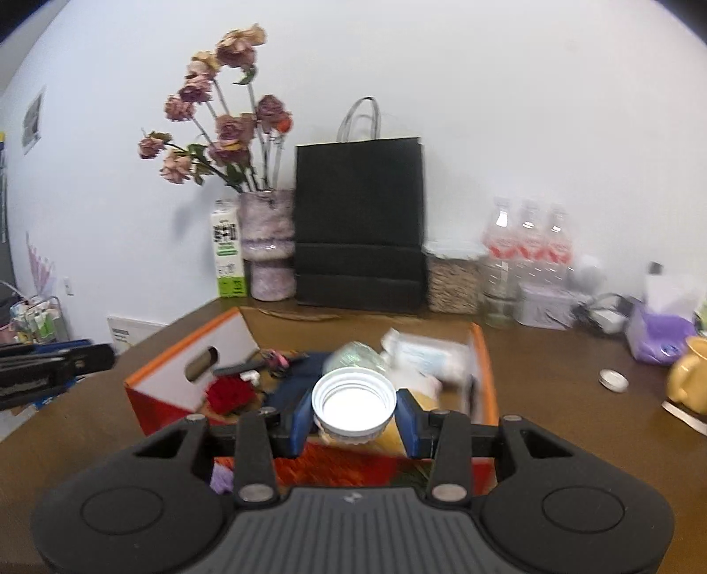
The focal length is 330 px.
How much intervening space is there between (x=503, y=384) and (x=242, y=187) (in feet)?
2.076

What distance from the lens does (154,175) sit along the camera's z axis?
2.670 ft

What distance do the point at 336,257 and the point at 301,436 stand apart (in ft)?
1.826

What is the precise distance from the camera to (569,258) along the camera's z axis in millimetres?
558

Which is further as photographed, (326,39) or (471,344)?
(326,39)

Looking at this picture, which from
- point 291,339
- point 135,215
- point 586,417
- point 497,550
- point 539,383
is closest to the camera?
point 497,550

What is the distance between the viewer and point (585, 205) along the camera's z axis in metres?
0.543

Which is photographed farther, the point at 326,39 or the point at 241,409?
the point at 326,39

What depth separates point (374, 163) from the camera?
550mm

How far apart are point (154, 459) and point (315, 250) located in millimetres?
606

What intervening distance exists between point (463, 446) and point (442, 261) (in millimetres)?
538

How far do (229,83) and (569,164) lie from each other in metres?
0.839

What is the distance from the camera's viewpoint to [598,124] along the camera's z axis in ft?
1.521

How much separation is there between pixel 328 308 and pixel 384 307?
0.369ft

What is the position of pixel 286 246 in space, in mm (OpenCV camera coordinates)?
(-142, -152, 668)

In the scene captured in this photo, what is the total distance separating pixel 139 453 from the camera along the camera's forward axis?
6.5 cm

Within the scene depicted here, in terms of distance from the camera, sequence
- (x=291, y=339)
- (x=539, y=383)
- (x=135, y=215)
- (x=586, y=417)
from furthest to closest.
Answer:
(x=135, y=215) > (x=291, y=339) > (x=539, y=383) > (x=586, y=417)

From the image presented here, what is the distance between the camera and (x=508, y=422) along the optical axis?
8.5cm

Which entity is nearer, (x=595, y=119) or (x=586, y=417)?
(x=586, y=417)

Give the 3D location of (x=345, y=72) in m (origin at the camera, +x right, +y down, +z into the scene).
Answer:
(-0.021, -0.550, 0.582)

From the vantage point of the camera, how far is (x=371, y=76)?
57.3cm

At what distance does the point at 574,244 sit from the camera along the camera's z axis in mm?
581

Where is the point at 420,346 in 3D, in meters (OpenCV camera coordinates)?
(0.072, 0.030, 0.352)
